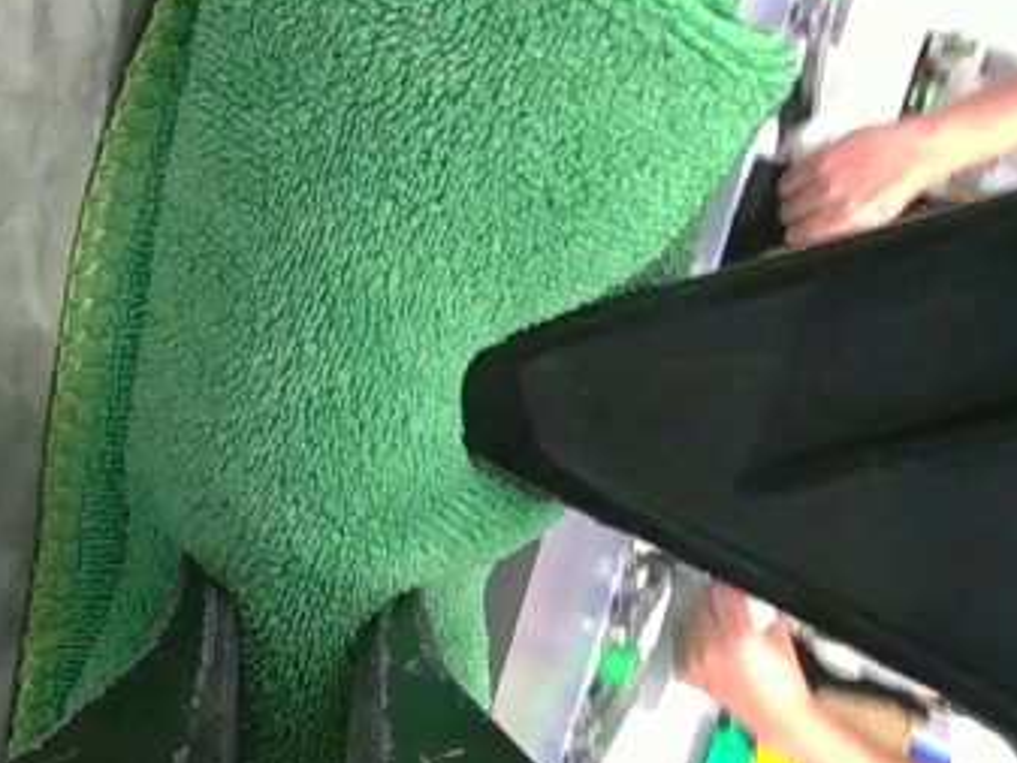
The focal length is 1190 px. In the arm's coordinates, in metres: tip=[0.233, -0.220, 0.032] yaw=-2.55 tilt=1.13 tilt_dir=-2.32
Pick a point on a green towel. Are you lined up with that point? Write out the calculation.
Green towel: at (442, 98)
Spot straight below the gripper: (320, 591)
Offset right in the image ≈ 0.013 m
Offset up in the image ≈ 0.061 m
Image right, in the arm's axes = (cos(yaw), sin(yaw)) = (cos(-2.55), sin(-2.55)) = (-0.830, -0.558)
Image up, in the arm's axes = (-sin(yaw), cos(yaw)) = (0.558, -0.830)
Move = offset right * image right + offset up * image up = 0.013 * (-0.830, -0.558) + 0.061 * (0.558, -0.830) = (0.023, -0.058) m
New position = tip + move = (0.233, -0.220) + (0.023, -0.058) = (0.256, -0.278) m
Length of the move = sqrt(0.023^2 + (-0.058)^2) = 0.062 m
Lined up (within 0.02 m)? 0.062 >= 0.02, so no
